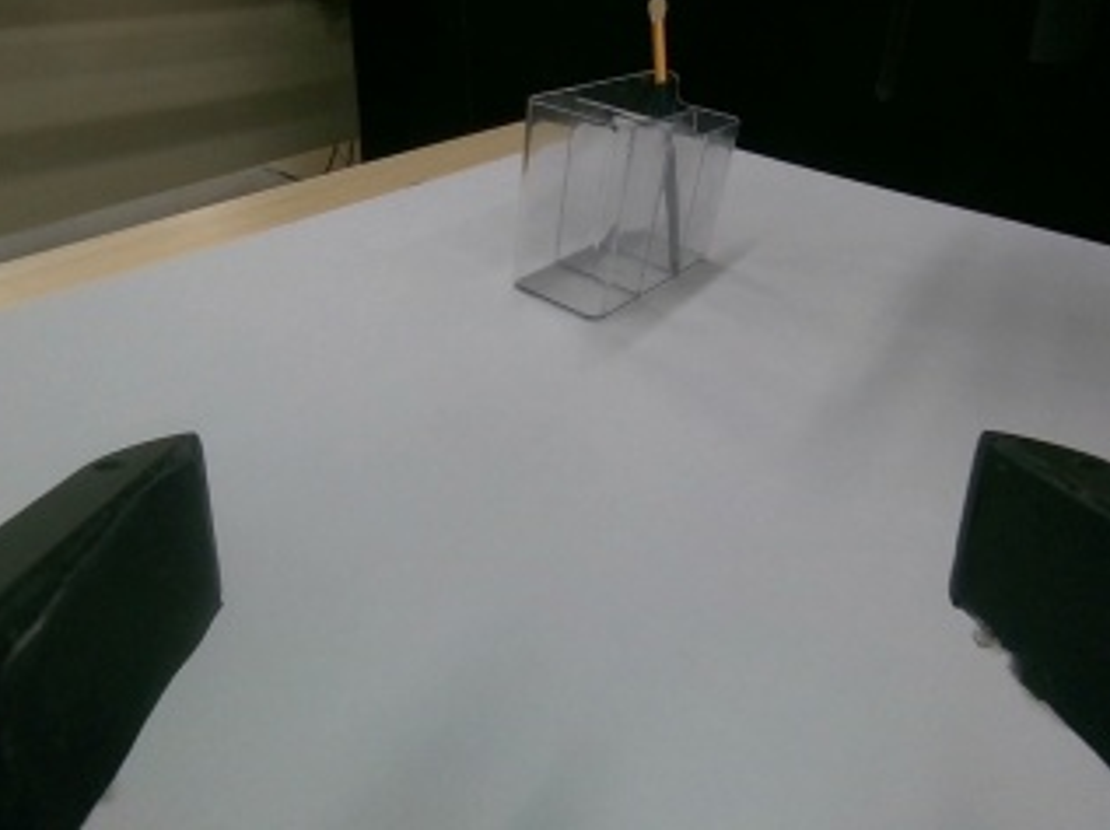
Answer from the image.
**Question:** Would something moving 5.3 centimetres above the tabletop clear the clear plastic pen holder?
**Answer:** No

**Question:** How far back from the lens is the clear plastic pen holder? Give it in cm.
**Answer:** 35.5

